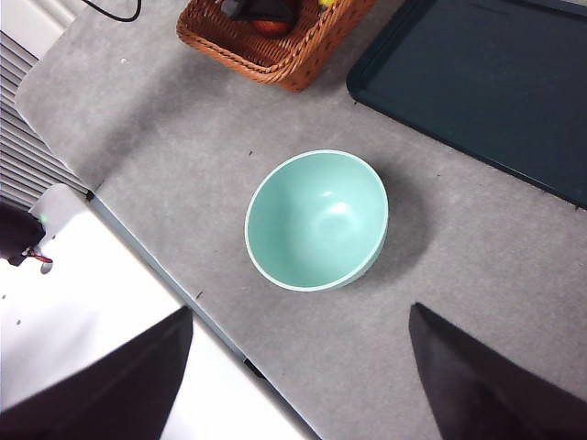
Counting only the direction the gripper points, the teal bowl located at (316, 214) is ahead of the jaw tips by 247 millimeters.
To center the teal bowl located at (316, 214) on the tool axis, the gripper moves 14 millimeters to the right and 60 millimeters down.
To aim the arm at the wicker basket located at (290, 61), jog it 10 millimeters to the left and 69 millimeters up.
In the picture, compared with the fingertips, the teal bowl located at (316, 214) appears higher.
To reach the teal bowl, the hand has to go right.
